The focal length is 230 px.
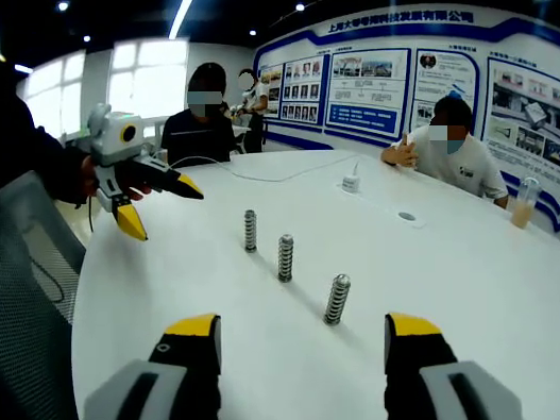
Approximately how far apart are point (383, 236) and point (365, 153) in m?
2.394

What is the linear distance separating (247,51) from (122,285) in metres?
5.431

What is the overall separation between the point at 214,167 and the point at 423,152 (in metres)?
0.899

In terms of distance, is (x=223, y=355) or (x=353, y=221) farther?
(x=353, y=221)

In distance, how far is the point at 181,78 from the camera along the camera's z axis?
365.9cm

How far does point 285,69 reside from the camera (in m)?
3.403

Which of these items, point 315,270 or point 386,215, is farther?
point 386,215

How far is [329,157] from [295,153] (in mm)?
154

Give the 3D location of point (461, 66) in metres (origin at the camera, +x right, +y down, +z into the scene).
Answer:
(1.588, -1.325, 1.189)

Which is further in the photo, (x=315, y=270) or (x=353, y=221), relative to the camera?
(x=353, y=221)

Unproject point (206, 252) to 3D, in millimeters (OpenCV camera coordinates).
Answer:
(-102, 58, 293)

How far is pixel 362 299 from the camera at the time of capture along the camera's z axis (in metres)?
0.225

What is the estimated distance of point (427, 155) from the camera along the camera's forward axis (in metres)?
0.841

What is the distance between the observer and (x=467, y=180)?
0.714 m

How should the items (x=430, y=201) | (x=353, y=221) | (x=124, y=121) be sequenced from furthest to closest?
(x=430, y=201) → (x=353, y=221) → (x=124, y=121)

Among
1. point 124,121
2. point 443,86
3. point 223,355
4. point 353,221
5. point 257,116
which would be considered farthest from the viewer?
point 257,116

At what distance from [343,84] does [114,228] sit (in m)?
2.893

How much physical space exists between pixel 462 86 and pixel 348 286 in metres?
2.226

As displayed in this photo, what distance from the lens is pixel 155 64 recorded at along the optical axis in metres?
3.224

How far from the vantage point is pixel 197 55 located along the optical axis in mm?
3629

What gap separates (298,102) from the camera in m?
3.311

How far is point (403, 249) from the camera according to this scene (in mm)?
318

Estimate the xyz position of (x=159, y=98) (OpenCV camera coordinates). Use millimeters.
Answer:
(-2460, -2200, 3613)
